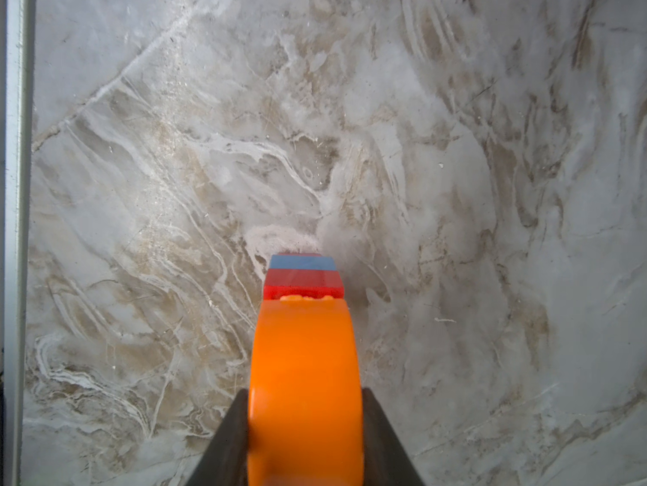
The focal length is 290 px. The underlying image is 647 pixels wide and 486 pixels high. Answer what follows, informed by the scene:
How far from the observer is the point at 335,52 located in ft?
0.59

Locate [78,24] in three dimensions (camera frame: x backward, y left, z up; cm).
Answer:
(-16.1, 14.6, 12.1)

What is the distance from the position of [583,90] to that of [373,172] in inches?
5.75

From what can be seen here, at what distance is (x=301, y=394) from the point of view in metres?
0.08

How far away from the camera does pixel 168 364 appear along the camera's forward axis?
0.22 metres

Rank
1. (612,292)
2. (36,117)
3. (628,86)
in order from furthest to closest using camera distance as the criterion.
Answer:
(612,292) > (628,86) > (36,117)

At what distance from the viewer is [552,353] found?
0.25 metres

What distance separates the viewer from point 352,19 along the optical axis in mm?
176

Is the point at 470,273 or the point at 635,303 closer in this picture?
the point at 470,273

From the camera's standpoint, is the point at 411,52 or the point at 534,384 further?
the point at 534,384

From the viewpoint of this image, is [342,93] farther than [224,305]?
No

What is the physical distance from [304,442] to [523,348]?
0.24 meters

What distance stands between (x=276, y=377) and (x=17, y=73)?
0.764 feet

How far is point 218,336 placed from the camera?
218 mm

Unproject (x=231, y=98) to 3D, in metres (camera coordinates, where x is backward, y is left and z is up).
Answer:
(-0.179, 0.059, 0.085)

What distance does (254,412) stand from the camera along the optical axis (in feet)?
0.26

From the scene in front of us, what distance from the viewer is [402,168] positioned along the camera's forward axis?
20.1cm

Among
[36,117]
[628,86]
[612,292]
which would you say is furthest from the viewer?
[612,292]

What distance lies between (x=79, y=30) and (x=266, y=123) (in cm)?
12.0

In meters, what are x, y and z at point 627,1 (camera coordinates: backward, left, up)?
(-0.190, -0.188, 0.140)

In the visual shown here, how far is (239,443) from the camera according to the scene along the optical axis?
0.239ft

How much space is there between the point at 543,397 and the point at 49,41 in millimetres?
434

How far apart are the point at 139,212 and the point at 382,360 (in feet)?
0.68
